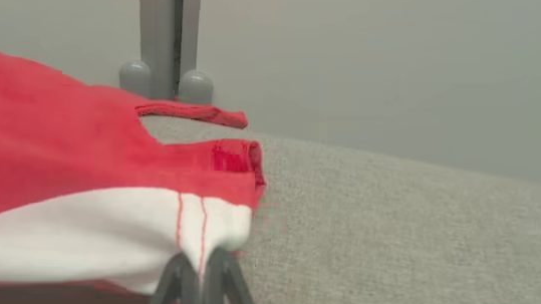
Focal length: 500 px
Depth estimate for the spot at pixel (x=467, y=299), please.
183 mm

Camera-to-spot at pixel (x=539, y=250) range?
216 mm

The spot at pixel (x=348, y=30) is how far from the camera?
537 mm

